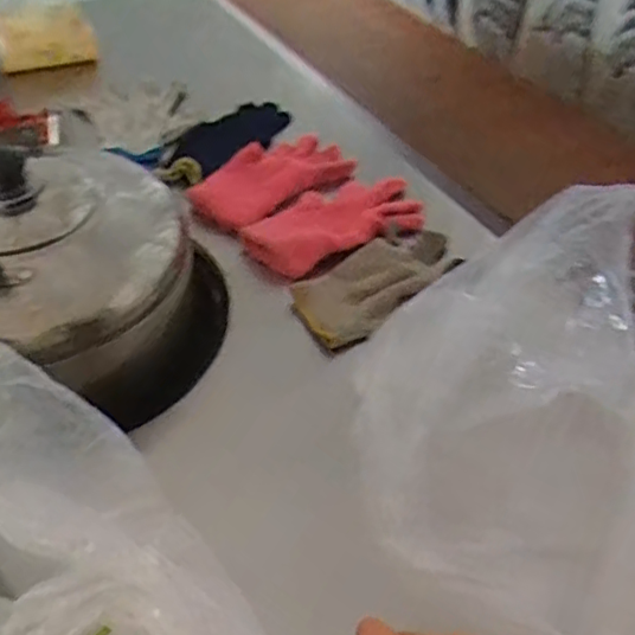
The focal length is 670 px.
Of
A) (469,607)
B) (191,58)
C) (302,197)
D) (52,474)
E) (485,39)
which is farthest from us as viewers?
(485,39)

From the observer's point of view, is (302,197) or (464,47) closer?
(302,197)

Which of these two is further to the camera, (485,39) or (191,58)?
(485,39)

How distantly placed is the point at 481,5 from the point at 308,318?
0.846 m

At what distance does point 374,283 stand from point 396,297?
0.076ft

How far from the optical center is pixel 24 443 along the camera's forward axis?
34.8 centimetres

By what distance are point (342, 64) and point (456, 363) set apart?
128.6 cm

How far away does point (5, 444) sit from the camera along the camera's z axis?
344 mm

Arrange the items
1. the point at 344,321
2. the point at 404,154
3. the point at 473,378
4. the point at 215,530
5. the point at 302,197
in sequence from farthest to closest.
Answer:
the point at 404,154 → the point at 302,197 → the point at 344,321 → the point at 215,530 → the point at 473,378

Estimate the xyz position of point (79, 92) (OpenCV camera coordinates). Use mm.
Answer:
(-288, -273, 819)

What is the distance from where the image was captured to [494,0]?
1.134 metres

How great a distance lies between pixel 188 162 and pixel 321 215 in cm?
15.2

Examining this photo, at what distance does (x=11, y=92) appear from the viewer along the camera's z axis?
0.826 m

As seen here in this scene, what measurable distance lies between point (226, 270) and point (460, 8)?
0.929 m

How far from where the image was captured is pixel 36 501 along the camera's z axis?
0.344 m

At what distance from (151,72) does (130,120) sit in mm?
114

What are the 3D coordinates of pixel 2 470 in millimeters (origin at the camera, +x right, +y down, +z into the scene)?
(-159, 77, 341)

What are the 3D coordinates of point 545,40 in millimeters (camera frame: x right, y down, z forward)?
(393, -477, 1164)

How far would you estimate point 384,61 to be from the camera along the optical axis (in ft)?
4.808

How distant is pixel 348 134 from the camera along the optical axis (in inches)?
46.34

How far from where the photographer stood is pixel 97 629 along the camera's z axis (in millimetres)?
350

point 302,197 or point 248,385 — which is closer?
point 248,385

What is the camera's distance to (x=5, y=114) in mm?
793
